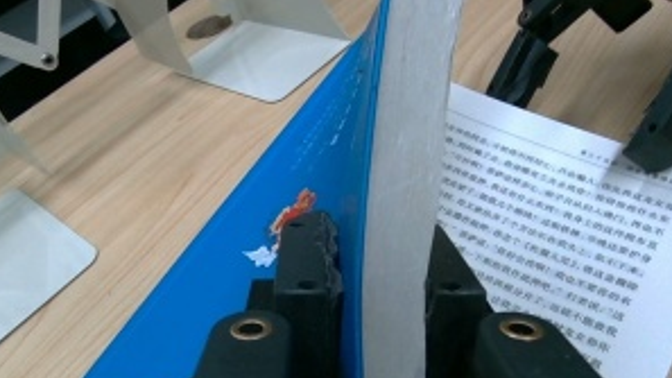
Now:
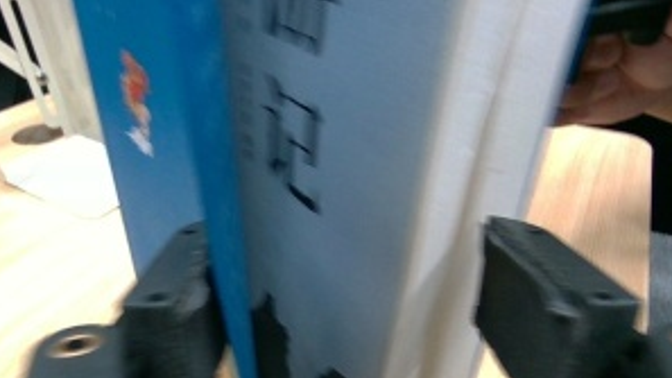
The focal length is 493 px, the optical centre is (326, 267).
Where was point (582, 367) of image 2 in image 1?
on the gripper
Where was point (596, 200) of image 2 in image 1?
out of view
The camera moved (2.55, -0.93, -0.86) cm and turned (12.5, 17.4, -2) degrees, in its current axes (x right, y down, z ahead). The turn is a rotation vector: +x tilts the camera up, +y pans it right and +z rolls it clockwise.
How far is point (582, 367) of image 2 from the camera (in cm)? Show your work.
Match in image 1: it moves with the camera, so can't triangulate
Estimated depth ~ 7.0 cm
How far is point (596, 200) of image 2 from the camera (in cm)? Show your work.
Match in image 1: out of view, so can't triangulate
Estimated depth ~ 36.7 cm
